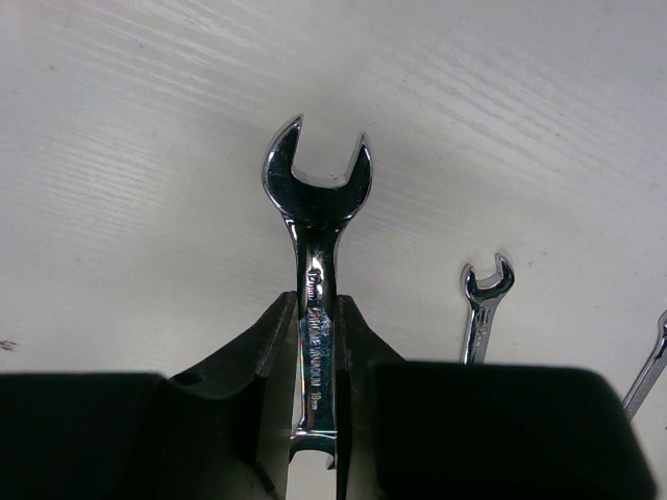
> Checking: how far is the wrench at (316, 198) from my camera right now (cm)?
13.9 centimetres from the camera.
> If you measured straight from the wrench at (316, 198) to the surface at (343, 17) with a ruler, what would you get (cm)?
Looks like 6.1 centimetres.
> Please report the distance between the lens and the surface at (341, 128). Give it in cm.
The camera is 15.3 centimetres from the surface at (341, 128).
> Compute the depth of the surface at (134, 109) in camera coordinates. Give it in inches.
Around 5.6 inches.
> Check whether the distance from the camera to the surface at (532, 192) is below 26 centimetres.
yes
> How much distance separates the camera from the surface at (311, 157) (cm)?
Roughly 15.7 centimetres from the viewpoint.
